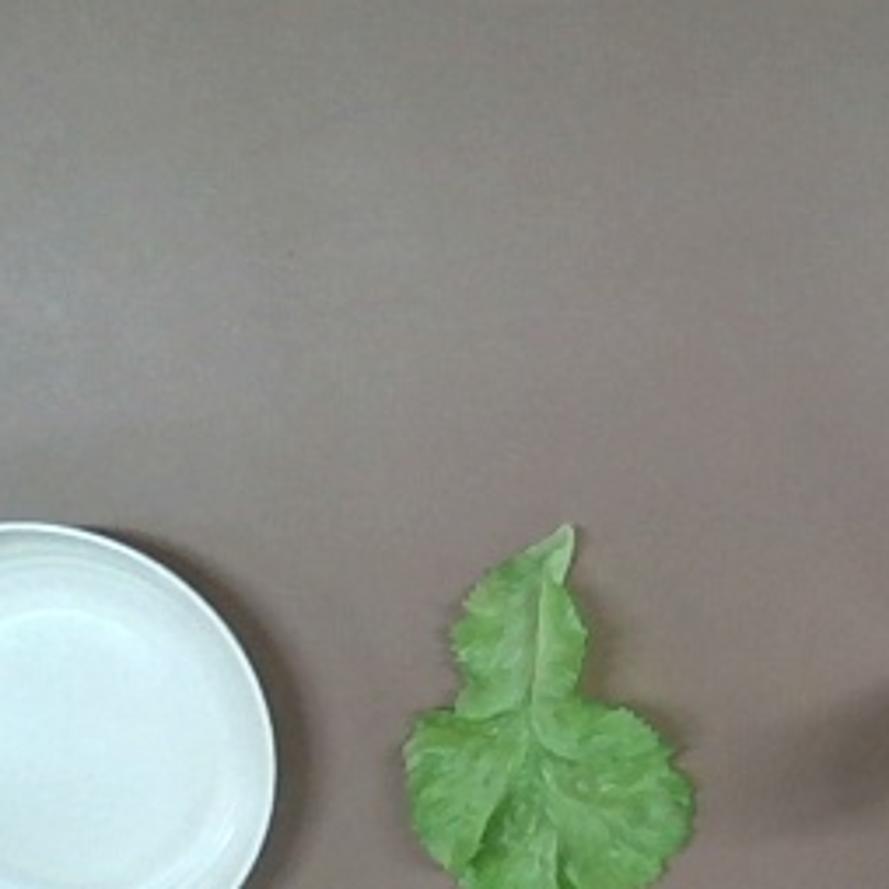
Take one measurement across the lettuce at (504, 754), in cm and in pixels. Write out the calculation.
Actual size ≈ 9.7 cm
Opposite edges: (410, 797), (614, 704)
Size in the image = √((614 - 410)² + (797 - 704)²) = 224 px
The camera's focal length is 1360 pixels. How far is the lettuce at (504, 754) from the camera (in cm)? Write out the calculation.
Depth = focal length × actual size / size in the image = 1360 × 9.7 / 224 = 58.9 cm
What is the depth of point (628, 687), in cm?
58.5
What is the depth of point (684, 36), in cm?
53.8
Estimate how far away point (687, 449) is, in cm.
56.7
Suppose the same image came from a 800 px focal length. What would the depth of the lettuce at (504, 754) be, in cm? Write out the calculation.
Depth = focal length × actual size / size in the image = 800 × 9.7 / 224 = 34.6 cm
